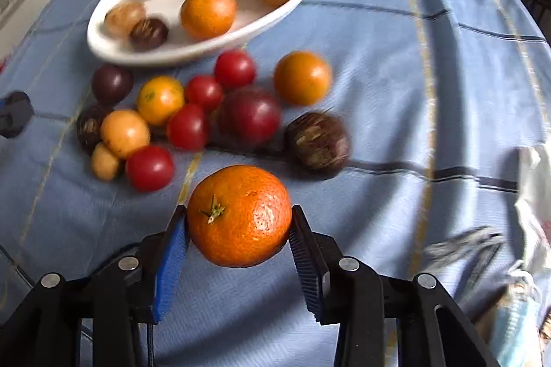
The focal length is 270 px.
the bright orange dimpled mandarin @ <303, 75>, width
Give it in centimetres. 3.6 cm.
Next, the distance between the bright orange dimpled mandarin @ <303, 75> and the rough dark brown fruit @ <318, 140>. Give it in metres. 0.042 m.
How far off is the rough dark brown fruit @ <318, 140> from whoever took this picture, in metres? 0.147 m.
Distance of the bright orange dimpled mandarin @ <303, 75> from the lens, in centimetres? 15.9 cm.
